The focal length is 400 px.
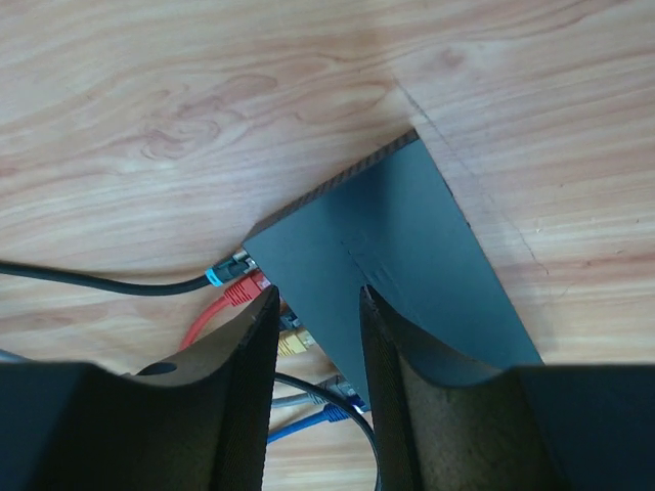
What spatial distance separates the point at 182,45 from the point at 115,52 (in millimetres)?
35

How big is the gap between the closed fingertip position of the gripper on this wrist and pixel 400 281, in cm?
6.1

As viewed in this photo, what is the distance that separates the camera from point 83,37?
0.617 feet

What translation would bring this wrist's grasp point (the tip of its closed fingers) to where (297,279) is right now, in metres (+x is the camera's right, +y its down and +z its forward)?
(-0.012, -0.002, 0.053)

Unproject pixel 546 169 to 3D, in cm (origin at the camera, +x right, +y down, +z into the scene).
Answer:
(10.7, -3.6, 18.9)

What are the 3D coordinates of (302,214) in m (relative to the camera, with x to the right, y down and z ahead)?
(-0.010, -0.014, 0.187)

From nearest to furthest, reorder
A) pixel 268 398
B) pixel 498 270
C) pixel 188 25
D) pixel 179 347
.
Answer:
pixel 268 398 < pixel 188 25 < pixel 498 270 < pixel 179 347

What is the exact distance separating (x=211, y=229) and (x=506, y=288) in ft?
0.55

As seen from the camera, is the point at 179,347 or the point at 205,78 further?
the point at 179,347

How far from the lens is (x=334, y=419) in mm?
256

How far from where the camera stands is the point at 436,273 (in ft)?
0.63

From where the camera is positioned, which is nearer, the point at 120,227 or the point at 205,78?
the point at 205,78

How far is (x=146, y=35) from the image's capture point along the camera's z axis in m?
0.18

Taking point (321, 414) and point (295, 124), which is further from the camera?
point (321, 414)

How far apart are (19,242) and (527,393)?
11.57 inches

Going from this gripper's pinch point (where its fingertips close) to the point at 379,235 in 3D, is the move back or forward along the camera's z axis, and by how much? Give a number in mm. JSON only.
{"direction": "forward", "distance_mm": 38}

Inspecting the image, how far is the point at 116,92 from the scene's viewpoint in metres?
0.20

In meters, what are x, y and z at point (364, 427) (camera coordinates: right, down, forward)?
(0.026, 0.114, 0.245)

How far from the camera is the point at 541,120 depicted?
0.18m

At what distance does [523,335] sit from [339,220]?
11.1 centimetres

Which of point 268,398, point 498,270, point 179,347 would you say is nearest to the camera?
point 268,398

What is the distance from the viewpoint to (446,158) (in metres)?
0.19

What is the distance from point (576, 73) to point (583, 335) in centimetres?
14.3

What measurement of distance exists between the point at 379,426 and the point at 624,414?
0.08 meters

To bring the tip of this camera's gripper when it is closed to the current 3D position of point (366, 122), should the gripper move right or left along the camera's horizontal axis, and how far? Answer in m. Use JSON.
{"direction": "right", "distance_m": 0.022}

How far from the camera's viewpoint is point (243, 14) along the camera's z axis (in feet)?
0.58

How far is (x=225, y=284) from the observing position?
23.8 centimetres
